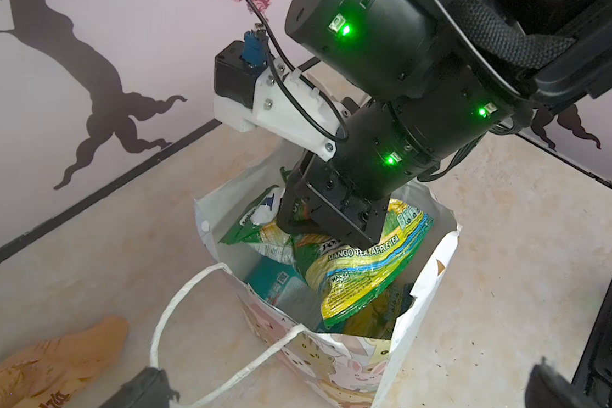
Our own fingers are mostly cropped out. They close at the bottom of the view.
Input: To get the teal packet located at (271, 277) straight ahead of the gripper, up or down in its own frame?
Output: Down.
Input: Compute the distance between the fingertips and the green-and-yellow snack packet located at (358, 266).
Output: 17.9cm.
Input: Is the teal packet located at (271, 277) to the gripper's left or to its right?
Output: Left.
